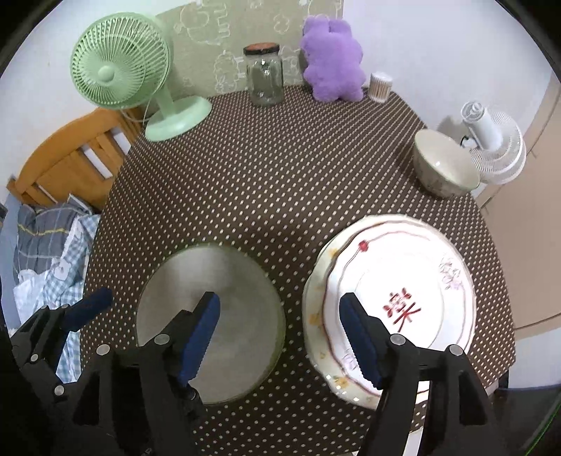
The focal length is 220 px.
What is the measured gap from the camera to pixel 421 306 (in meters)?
0.186

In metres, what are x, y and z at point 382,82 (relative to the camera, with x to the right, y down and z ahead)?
(0.236, -0.359, 0.356)

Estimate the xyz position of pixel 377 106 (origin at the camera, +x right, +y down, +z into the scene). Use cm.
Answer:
(23.1, -31.0, 39.6)

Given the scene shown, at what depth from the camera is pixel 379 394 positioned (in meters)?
0.136

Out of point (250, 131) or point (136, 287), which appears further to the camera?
point (250, 131)

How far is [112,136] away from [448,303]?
0.872 metres

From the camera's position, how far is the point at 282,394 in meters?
0.183

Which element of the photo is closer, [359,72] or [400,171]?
[400,171]

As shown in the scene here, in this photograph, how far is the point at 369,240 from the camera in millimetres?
200

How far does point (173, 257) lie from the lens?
16.9 centimetres

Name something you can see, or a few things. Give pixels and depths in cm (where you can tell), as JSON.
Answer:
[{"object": "small white fan", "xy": [498, 148]}, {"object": "yellow-flowered plate", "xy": [316, 315], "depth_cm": 17.7}, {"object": "white plate", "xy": [421, 273], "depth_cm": 19.9}, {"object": "grey-green plate", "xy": [241, 315], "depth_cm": 14.2}]

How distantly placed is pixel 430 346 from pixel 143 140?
0.629 m

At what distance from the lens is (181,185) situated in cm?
31.4

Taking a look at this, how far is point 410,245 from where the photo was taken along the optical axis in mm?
201

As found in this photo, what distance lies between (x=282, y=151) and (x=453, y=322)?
0.341m

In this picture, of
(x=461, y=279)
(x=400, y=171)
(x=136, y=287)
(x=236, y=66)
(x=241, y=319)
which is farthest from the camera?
(x=236, y=66)

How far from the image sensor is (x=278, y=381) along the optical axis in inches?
7.48

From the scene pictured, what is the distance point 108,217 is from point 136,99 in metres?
0.223
